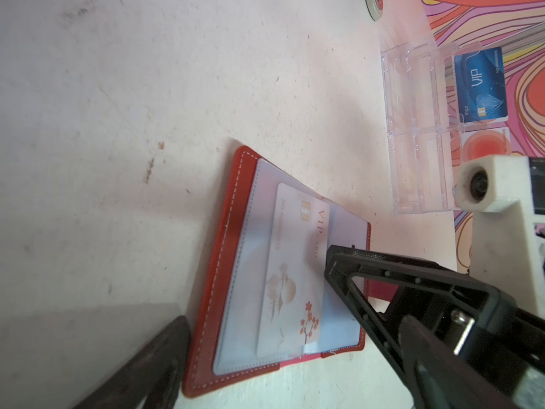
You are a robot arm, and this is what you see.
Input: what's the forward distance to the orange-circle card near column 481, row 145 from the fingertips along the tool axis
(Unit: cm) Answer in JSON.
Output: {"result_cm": 22.1}
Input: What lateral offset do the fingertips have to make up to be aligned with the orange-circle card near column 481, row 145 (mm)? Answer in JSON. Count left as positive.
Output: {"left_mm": -239}
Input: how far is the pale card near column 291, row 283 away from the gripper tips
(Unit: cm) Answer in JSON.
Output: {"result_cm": 4.0}
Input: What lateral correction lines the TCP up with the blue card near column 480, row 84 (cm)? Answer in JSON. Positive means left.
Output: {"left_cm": -24.2}
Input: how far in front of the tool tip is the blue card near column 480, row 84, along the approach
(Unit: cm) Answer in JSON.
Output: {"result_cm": 25.8}
